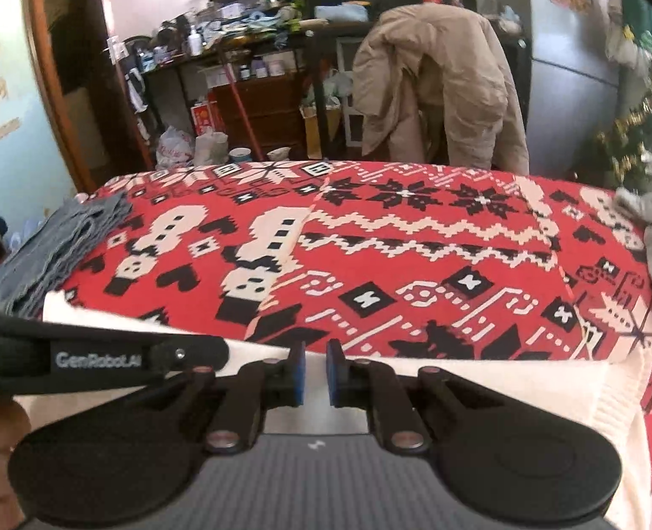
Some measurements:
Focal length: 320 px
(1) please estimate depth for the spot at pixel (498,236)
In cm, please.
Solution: Looks like 24.1 centimetres.
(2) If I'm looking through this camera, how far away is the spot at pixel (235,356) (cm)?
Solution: The spot at pixel (235,356) sits about 17.0 centimetres away.
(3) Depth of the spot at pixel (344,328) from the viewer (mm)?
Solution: 189 millimetres or so.
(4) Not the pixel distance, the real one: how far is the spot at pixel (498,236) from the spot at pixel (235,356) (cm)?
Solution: Looks like 22.6 centimetres.
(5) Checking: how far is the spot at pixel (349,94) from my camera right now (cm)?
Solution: Maybe 149.8 centimetres.
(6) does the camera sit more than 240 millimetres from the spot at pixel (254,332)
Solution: no
